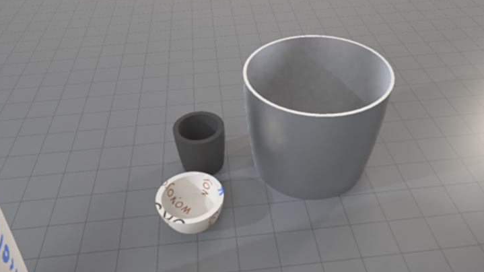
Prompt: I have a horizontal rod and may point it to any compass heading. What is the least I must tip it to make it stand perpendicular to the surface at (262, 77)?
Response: Approx. 2°

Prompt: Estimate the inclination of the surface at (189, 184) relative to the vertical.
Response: Approx. 14°

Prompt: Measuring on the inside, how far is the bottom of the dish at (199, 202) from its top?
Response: Approx. 1.6 centimeters

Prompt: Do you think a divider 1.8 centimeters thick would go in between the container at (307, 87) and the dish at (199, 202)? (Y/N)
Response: Y

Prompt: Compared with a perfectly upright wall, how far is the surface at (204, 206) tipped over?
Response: Approx. 90°

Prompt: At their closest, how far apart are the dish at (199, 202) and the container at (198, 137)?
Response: Approx. 1.1 centimeters

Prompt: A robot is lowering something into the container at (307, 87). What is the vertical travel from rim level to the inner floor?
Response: Approx. 8.6 centimeters

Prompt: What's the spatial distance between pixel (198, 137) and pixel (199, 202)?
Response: Approx. 6.5 centimeters

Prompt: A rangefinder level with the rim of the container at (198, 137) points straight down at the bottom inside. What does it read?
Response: Approx. 3.8 centimeters

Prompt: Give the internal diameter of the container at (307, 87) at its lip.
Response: Approx. 10.4 centimeters

